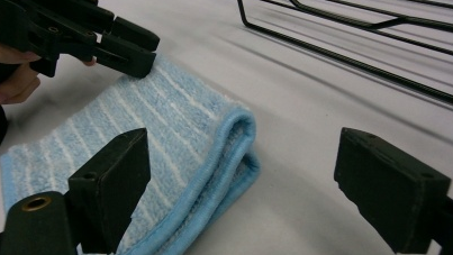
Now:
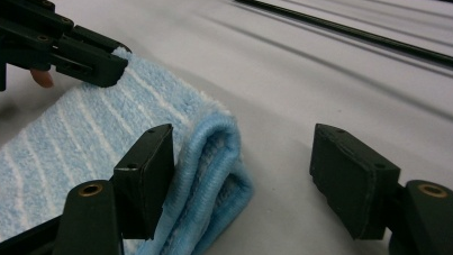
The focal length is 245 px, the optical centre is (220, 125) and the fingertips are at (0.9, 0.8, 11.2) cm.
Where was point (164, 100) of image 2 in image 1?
[195, 100]
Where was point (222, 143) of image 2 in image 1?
[241, 130]
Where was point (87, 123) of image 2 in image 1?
[128, 114]
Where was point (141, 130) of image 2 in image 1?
[173, 122]
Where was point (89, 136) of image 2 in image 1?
[131, 125]
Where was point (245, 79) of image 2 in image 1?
[254, 88]
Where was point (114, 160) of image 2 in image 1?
[154, 142]
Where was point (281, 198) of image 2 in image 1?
[280, 177]
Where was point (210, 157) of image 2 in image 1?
[233, 140]
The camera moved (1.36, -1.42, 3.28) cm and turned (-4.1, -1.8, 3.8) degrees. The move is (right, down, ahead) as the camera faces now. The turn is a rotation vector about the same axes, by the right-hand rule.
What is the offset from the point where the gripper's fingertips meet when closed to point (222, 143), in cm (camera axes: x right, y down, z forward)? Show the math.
In image 1: (241, 130)
Lens distortion: small
Without the rotation = (241, 130) rotated by (4.1, 1.8, -3.8) degrees = (249, 111)
Parallax in y = 111 - 143 = -32 px
Pixels from centre = 111 - 125 = -14 px
Depth = (focal length * move down - pixels from centre * move ahead) / parallax = (245 * (-1.42) - (-14) * 3.28) / (-32) = (-347.9 - (-45.92)) / (-32) = -301.98 / (-32) = 9.4 cm
Right of the camera = (x - centre x) * depth / focal length = (222 - 220) * 9.4 / 245 = 0.1 cm
Down from the camera = (y - centre y) * depth / focal length = (143 - 125) * 9.4 / 245 = 0.7 cm
Offset = (right, down, depth) - fingertips = (0.1, 0.7, 9.4) - (0.9, 0.8, 11.2) = (-0.8, -0.1, -1.8) cm
If I closed now, would that point be between the fingertips? yes
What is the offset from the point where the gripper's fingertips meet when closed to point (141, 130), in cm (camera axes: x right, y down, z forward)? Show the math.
In image 1: (173, 122)
Lens distortion: small
Without the rotation = (173, 122) rotated by (4.1, 1.8, -3.8) degrees = (180, 107)
Parallax in x = 180 - 141 = 39 px
Pixels from centre = 180 - 220 = -40 px
Depth = (focal length * move right - pixels from centre * move ahead) / parallax = (245 * 1.36 - (-40) * 3.28) / 39 = (333.2 - (-131.2)) / 39 = 464.4 / 39 = 11.9 cm
Right of the camera = (x - centre x) * depth / focal length = (141 - 220) * 11.9 / 245 = -3.8 cm
Down from the camera = (y - centre y) * depth / focal length = (130 - 125) * 11.9 / 245 = 0.2 cm
Offset = (right, down, depth) - fingertips = (-3.8, 0.2, 11.9) - (0.9, 0.8, 11.2) = (-4.7, -0.6, 0.7) cm
If I closed now, would that point be between the fingertips? maybe
